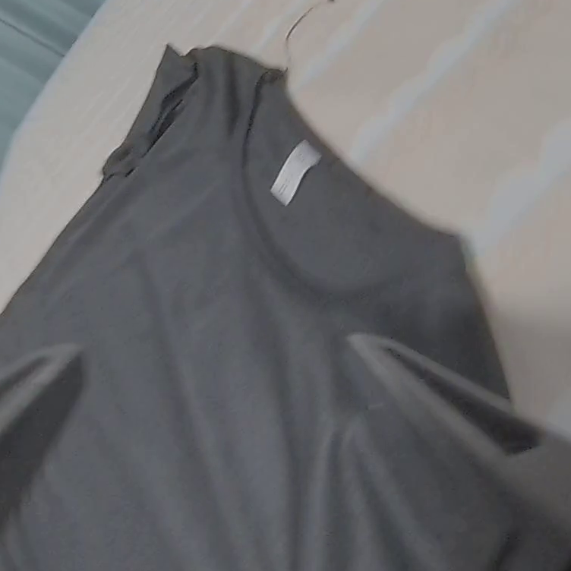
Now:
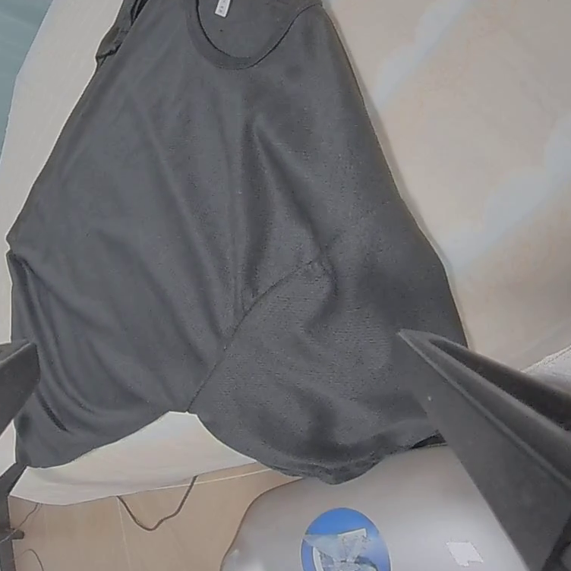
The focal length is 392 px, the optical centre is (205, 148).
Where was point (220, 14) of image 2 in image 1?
[281, 195]
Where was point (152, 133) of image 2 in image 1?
[170, 331]
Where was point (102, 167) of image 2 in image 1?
[97, 332]
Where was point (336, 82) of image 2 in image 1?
hidden
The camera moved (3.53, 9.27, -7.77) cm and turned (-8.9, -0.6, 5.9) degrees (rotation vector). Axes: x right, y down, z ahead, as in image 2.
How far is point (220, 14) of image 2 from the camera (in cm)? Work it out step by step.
In image 1: (281, 195)
Lens distortion: small
With the camera's turn undone = (281, 195) rotated by (8.9, 0.6, -5.9) degrees = (286, 126)
Disparity in y = 126 − 14 = 112 px
Pixels from centre = 126 − 148 = -22 px
Depth = (focal length × move down − pixels from centre × move ahead) ÷ disparity = (392 × 9.27 − (-22) × (-7.77)) ÷ 112 = (3633.84 − 170.94) ÷ 112 = 3462.9 ÷ 112 = 30.9 cm
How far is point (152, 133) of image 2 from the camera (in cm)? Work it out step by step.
In image 1: (170, 331)
Lens distortion: too large to triangulate
Depth by eye ≈ 33.0 cm
